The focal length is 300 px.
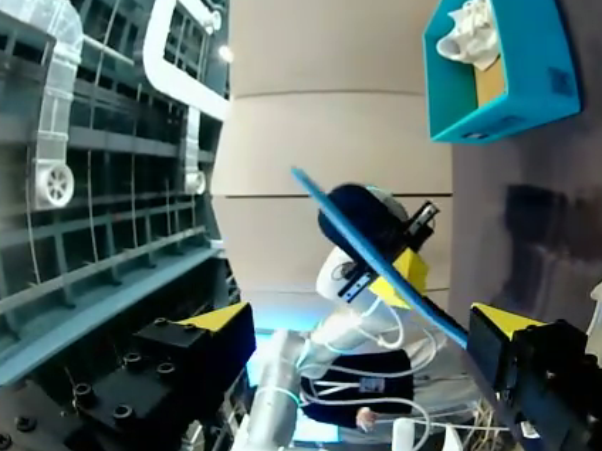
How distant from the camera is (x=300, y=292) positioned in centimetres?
208.7

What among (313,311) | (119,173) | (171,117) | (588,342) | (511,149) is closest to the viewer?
(588,342)

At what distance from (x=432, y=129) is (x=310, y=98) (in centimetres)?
134.9

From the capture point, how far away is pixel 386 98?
1732mm

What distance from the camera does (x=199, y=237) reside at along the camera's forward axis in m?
7.508

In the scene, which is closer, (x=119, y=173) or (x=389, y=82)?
(x=389, y=82)

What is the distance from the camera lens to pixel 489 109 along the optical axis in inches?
13.35

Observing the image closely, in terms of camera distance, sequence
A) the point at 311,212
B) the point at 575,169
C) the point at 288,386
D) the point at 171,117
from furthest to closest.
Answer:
1. the point at 171,117
2. the point at 311,212
3. the point at 288,386
4. the point at 575,169

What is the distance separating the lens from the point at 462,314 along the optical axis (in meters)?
0.774

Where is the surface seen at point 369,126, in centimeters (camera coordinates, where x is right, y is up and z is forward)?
(40.3, 59.4, 169.4)

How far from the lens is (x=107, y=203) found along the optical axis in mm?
4692

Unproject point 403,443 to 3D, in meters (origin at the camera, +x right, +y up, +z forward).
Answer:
(0.646, -1.639, 1.685)

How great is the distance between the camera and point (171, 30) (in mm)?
4696

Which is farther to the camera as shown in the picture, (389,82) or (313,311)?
(313,311)

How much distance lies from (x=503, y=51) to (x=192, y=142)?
6750mm

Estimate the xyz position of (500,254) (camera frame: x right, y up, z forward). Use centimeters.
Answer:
(43.1, -7.3, 54.8)

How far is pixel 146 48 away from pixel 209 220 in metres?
4.446

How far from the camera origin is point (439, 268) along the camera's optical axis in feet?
5.787

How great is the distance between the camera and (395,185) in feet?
5.226

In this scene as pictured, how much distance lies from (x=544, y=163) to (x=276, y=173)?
1.450 metres

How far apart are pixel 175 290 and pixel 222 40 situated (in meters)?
5.538

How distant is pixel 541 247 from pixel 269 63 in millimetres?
1853

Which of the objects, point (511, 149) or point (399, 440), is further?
point (399, 440)
